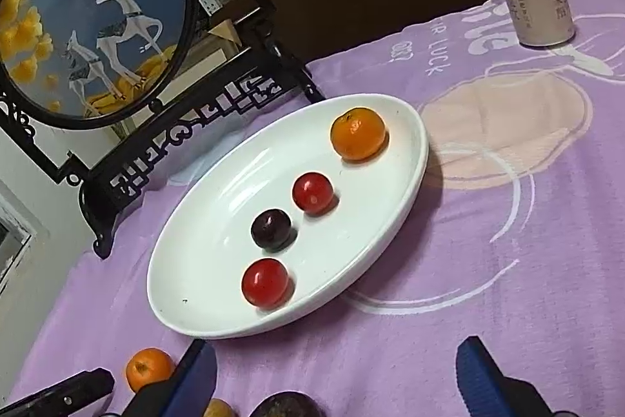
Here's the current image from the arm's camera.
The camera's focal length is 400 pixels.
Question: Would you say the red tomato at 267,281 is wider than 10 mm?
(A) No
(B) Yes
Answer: (B) Yes

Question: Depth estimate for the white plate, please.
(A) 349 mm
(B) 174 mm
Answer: (A) 349 mm

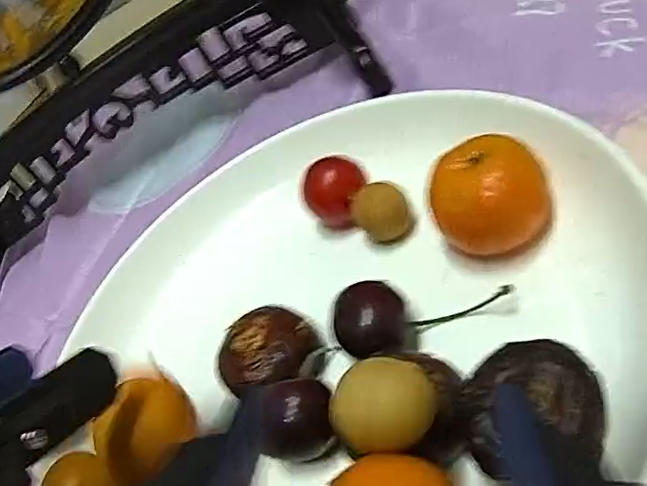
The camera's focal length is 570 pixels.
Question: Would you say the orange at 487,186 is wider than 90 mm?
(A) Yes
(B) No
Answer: (B) No

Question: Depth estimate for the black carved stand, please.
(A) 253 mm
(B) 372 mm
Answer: (B) 372 mm

